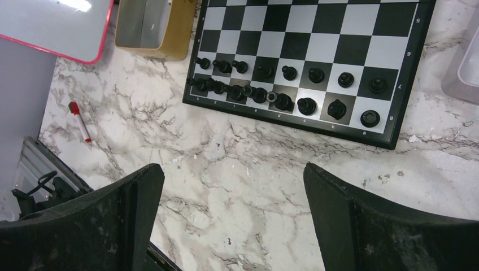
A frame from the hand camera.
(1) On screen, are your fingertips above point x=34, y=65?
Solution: No.
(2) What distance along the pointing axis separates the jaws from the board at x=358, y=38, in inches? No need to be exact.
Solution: 6in.
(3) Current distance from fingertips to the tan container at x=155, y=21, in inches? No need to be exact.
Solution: 15in.
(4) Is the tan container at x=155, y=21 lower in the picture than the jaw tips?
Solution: No.
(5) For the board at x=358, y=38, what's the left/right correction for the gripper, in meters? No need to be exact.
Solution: Right: 0.13m.
